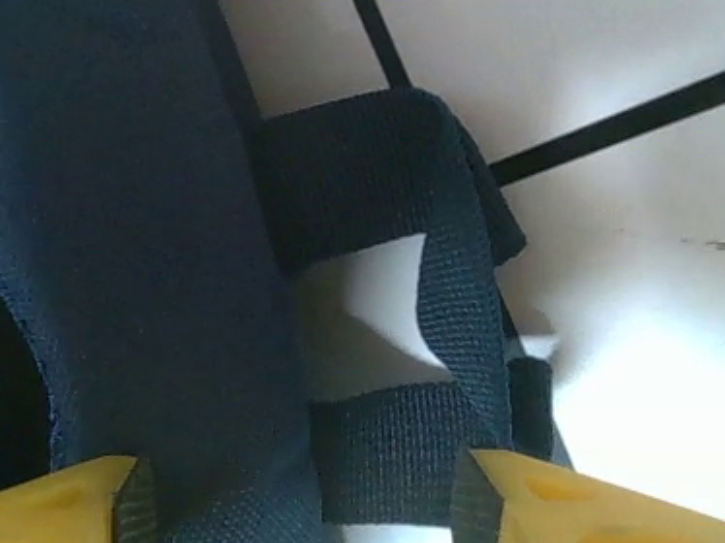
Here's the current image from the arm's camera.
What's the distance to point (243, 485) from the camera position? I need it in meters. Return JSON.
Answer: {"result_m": 0.112}
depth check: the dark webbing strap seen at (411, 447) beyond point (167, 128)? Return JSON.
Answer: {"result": true}
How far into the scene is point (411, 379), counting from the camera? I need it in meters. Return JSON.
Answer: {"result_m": 0.143}
